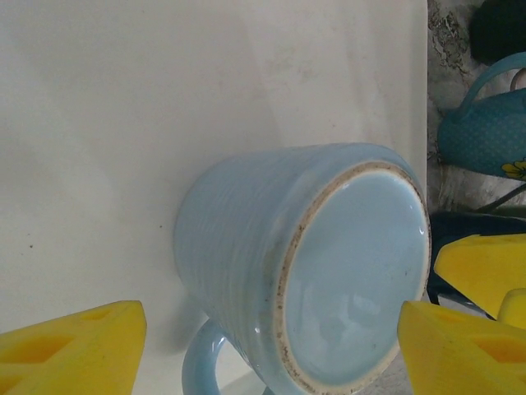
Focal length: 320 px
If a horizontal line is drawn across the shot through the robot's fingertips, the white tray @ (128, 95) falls above it.
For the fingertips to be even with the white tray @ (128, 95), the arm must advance 0.08 m.
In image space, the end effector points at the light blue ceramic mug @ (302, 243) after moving up.
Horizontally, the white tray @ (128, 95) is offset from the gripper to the left.
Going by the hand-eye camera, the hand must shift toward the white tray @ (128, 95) up.
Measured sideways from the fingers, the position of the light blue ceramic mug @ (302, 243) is 0.01 m to the right.
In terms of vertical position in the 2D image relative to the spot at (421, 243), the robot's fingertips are further down.
